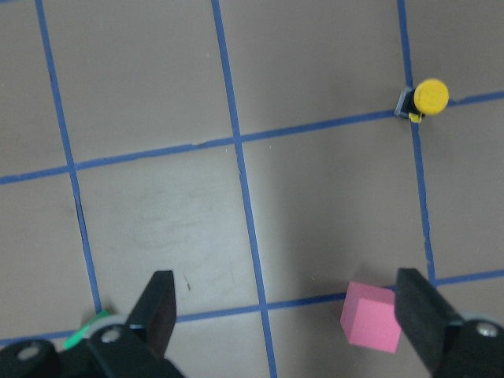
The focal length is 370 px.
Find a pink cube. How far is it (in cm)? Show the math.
Pixel: (370, 324)
Endpoints: (366, 346), (378, 288)
Size in pixels = √((378 - 366)² + (346 - 288)²) = 59 px
Physical size ≈ 7.9 cm
Distance from the camera = focal length × physical size / size in pixels = 370 × 7.9 / 59 = 49.5 cm
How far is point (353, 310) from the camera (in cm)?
46.7
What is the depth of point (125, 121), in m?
0.507
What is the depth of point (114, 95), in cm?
50.4
